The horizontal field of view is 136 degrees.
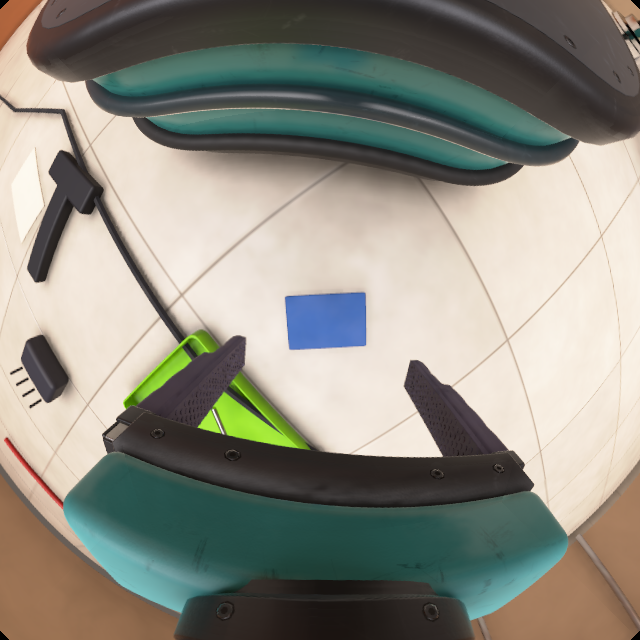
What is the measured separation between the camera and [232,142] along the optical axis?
0.194m

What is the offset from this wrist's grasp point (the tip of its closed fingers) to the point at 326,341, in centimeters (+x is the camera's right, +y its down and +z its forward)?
(0.3, -0.6, 13.3)

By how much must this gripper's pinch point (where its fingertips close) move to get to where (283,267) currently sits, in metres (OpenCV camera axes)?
(-0.050, -0.098, 0.117)

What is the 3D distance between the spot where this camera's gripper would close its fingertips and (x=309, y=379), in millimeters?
159

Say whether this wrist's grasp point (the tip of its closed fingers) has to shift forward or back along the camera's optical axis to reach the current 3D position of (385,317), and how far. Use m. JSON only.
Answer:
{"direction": "forward", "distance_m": 0.132}

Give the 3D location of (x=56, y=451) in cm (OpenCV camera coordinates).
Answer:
(-71.8, 35.8, 41.3)

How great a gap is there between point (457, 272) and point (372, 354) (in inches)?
6.31

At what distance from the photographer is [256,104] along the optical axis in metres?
0.124

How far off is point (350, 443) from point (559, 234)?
1.616 feet

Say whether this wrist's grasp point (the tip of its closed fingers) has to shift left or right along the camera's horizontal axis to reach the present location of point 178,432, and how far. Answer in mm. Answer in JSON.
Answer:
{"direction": "left", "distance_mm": 48}

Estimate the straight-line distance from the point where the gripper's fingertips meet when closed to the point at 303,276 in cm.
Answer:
15.0

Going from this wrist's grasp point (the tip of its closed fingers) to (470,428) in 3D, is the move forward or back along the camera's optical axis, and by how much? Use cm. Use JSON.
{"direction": "back", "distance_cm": 9.8}

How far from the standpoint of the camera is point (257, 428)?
1.217 ft

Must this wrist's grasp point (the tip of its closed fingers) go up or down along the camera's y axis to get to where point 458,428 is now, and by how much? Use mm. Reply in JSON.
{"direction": "down", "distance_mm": 20}

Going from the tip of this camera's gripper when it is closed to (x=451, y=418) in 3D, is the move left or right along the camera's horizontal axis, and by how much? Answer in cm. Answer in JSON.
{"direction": "right", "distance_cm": 6.3}

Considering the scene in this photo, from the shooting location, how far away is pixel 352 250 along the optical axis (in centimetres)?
31.8

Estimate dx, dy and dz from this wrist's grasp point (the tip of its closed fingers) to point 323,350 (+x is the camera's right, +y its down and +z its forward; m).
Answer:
(-0.001, 0.006, 0.141)

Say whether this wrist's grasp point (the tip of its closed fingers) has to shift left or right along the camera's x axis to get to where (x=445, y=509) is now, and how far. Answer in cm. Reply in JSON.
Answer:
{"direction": "right", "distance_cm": 2.6}

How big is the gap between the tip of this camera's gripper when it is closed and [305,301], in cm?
13.6

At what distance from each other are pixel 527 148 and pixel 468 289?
23.0 centimetres
